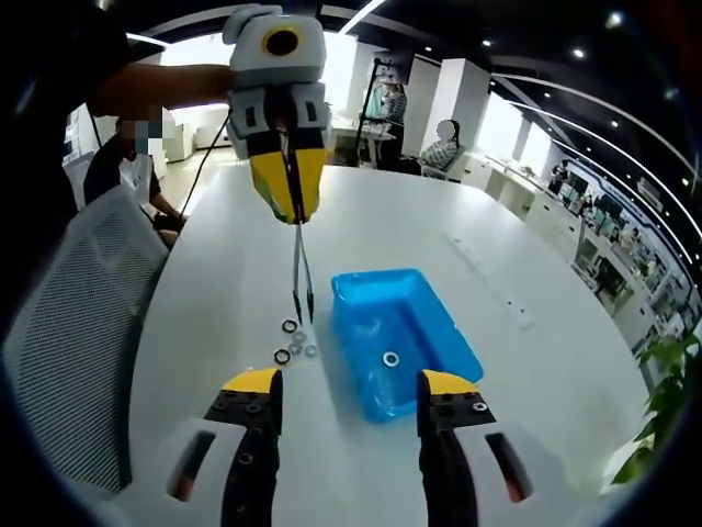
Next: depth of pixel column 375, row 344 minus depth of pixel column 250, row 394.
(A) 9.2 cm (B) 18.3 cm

(B) 18.3 cm

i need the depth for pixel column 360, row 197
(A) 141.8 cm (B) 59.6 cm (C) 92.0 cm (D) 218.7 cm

(B) 59.6 cm

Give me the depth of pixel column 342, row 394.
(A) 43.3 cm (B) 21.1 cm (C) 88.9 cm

(B) 21.1 cm

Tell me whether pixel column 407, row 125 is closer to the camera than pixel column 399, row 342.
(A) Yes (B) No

(B) No

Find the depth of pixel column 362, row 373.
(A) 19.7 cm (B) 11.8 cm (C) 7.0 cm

(A) 19.7 cm

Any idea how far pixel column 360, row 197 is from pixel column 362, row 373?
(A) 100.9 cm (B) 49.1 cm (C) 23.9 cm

(B) 49.1 cm

